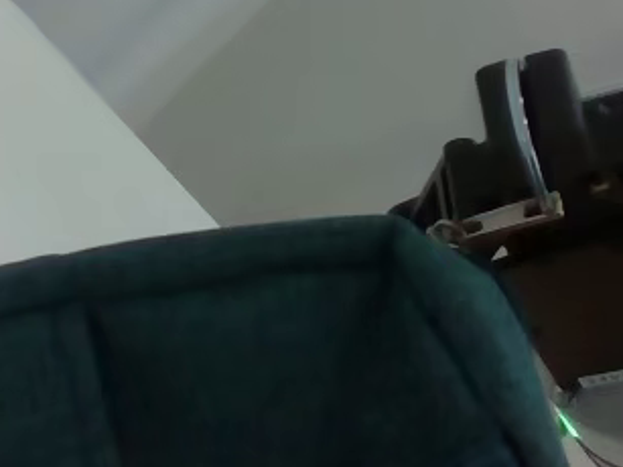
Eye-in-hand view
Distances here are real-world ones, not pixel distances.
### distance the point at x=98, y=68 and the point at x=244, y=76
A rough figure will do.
16 in

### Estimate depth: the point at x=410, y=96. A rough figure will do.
61 in

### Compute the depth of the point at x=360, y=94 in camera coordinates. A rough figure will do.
61 in

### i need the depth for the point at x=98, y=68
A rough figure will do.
46 in

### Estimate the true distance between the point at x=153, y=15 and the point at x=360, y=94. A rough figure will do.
17 in

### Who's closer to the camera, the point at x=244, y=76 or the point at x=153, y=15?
the point at x=153, y=15

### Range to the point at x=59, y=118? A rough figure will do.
30 in

